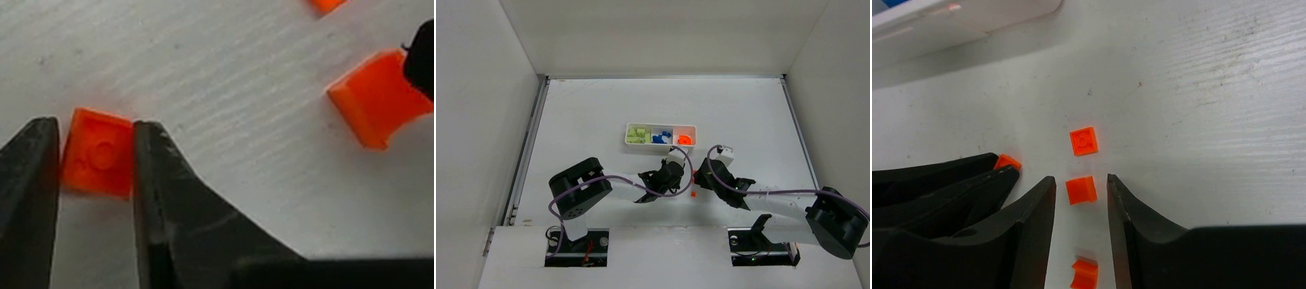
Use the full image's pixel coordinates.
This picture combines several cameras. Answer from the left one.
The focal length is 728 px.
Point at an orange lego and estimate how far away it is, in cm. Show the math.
Position in the image: (99, 152)
Edges: (95, 196), (104, 113)
Apparent size = √((104 - 95)² + (196 - 113)²) = 83 px
Actual size ≈ 1.7 cm
Distance from the camera = focal length · actual size / apparent size = 728 · 1.7 / 83 = 14.9 cm
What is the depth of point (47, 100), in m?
0.15
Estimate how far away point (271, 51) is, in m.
0.16
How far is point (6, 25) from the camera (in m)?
0.15
